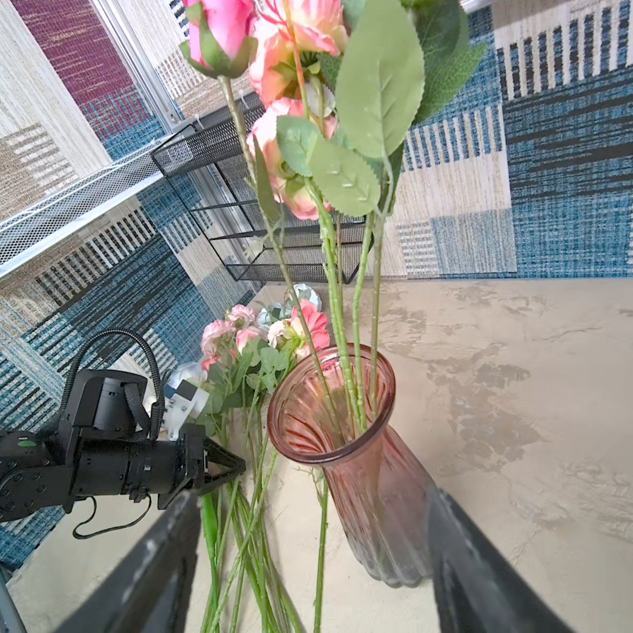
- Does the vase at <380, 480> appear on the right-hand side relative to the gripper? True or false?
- True
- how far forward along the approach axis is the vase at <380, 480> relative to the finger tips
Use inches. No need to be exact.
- The vase at <380, 480>: 5 in.
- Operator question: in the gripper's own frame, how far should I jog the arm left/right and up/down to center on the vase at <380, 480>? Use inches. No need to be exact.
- The gripper should go 2 in right and 5 in down.
